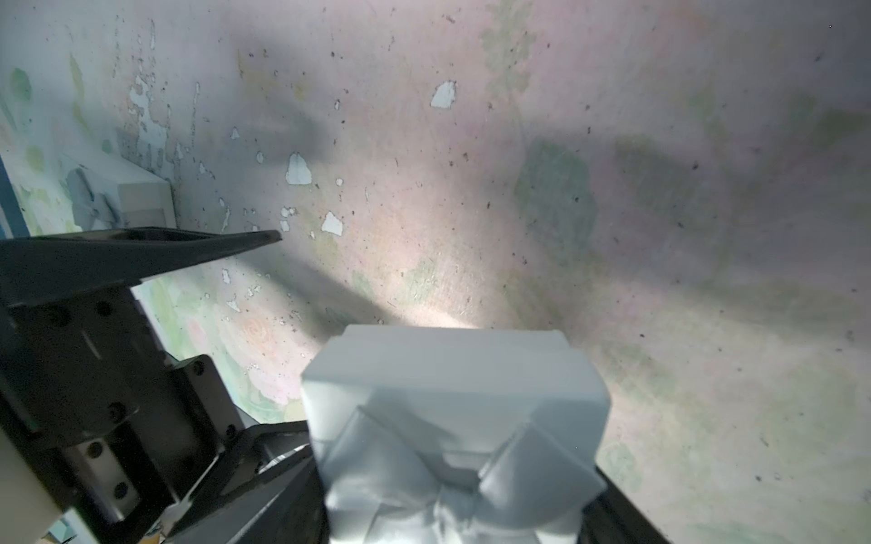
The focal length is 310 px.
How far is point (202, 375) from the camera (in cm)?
15.4
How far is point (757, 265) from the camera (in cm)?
11.0
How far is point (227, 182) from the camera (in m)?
0.212
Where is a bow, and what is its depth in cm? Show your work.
Position in the image: (540, 484)
Edges: (320, 472), (597, 495)
Size in pixels = √((597 - 320)² + (495 - 472)²) = 278 px
Physical size ≈ 6.4 cm
Distance = focal length × physical size / size in pixels = 310 × 6.4 / 278 = 7.1 cm
